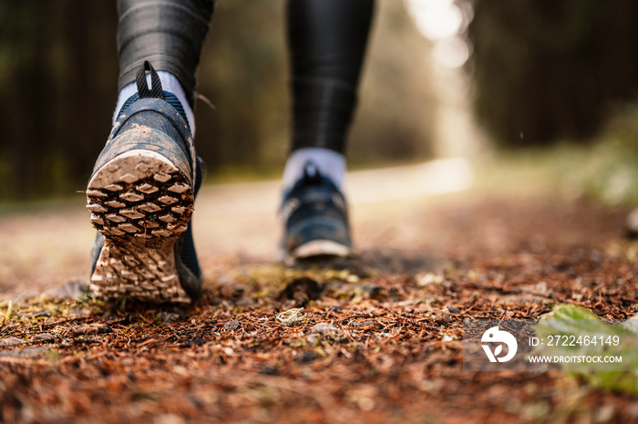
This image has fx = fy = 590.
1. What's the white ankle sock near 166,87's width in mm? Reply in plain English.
Probably around 63 millimetres.
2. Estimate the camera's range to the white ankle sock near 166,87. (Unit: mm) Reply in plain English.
Around 532 millimetres.
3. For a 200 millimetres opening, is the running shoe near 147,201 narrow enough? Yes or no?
Yes.
